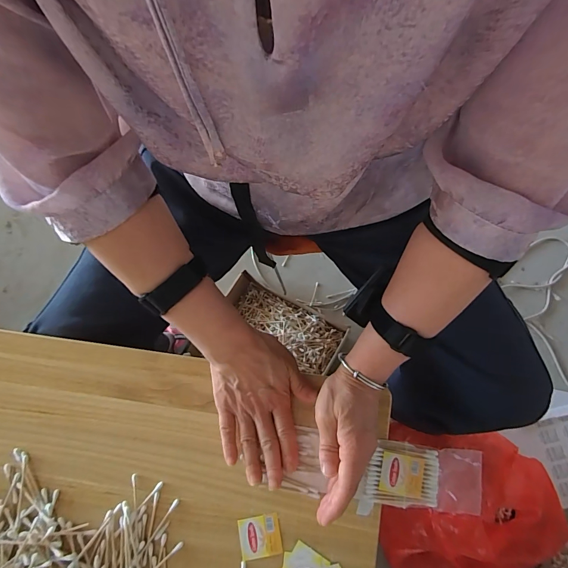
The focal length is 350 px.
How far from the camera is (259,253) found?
1.626ft

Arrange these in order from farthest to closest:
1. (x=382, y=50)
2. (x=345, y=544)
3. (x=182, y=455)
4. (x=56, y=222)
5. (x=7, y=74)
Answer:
(x=182, y=455)
(x=345, y=544)
(x=56, y=222)
(x=7, y=74)
(x=382, y=50)

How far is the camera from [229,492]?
37.4cm

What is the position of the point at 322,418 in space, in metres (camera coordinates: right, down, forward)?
(0.039, 0.132, 0.327)

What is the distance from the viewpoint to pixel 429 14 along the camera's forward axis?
0.16 m

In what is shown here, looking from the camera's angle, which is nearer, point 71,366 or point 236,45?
point 236,45

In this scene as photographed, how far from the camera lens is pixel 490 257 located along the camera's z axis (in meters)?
0.26

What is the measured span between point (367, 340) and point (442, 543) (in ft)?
1.82

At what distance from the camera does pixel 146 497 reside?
380mm

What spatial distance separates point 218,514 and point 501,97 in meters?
0.44

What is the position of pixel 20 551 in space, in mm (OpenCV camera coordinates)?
(-267, 276, 360)

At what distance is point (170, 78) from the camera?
0.20m

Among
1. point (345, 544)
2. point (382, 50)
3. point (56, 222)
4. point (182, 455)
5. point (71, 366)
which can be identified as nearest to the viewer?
point (382, 50)

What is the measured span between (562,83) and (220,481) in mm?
438

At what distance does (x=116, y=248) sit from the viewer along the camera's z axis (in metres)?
0.31

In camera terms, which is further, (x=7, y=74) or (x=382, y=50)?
(x=7, y=74)

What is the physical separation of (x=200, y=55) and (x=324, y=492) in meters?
0.39

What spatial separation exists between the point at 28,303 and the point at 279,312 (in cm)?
68.4

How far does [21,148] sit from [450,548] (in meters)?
0.83

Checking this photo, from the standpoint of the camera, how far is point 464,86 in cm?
20.8

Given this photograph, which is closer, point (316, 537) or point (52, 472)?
point (316, 537)

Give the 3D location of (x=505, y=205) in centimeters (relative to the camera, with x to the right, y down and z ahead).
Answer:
(15.1, -5.2, 22.9)

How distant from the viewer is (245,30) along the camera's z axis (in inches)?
6.69
